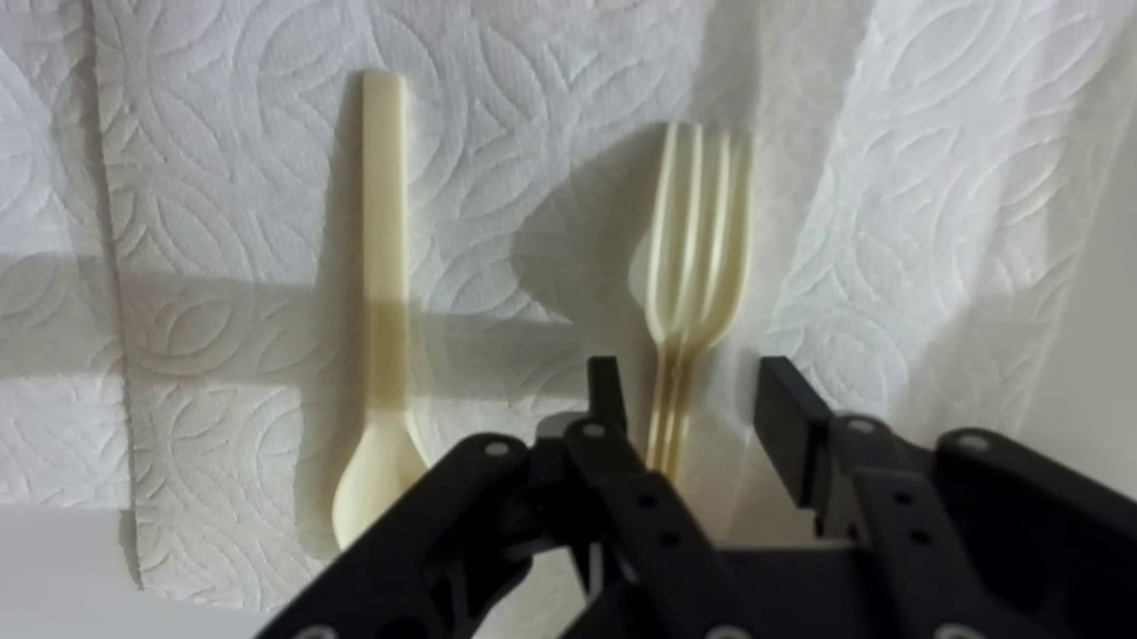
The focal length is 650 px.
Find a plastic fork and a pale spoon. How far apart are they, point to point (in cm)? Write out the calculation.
Plastic fork: at (689, 314), depth ≈ 16.5 cm
Pale spoon: at (386, 284), depth ≈ 17.1 cm
Gap across the image ≈ 7.9 cm
Depth gap = 17.1 - 16.5 = 0.6 cm
Straight-line distance = √(gap across the image² + depth gap²) = √(7.9² + 0.6²) = 7.9 cm
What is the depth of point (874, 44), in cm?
14.9
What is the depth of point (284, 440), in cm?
19.4
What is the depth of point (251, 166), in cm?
16.6
